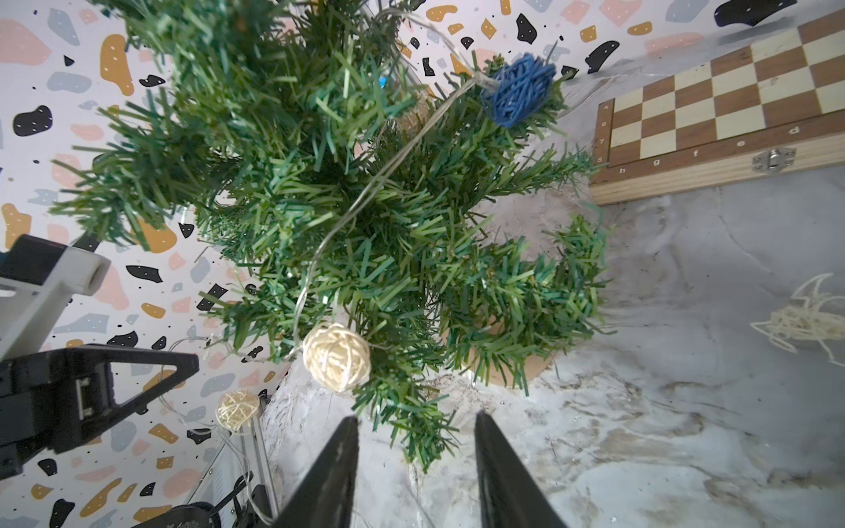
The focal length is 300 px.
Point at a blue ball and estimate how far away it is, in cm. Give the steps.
Position in the image: (523, 78)
Endpoints: (499, 83), (544, 101)
Span in the image = sqrt((544 - 499)**2 + (101 - 83)**2) = 48 px
True span ~ 2.2 cm
Distance = focal length * true span / span in the image = 300 * 2.2 / 48 = 13.8 cm
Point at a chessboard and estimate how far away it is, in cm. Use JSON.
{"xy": [685, 133], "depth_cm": 26.1}
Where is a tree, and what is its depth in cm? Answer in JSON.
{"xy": [280, 123], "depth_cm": 11.5}
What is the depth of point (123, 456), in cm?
53.0
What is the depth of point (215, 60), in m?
0.10
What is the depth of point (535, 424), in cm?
25.2
